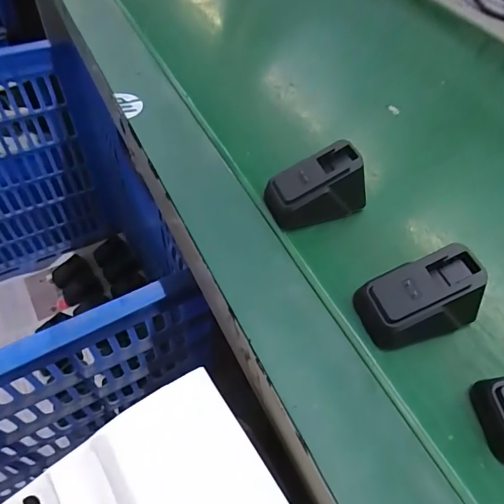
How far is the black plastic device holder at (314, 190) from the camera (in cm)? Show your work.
Endpoints: (269, 210), (363, 160)
Actual size ≈ 7.5 cm
Size in pixels = √((363 - 269)² + (210 - 160)²) = 106 px
Focal length ≈ 410 px
Distance from the camera = focal length × actual size / size in pixels = 410 × 7.5 / 106 = 29.0 cm
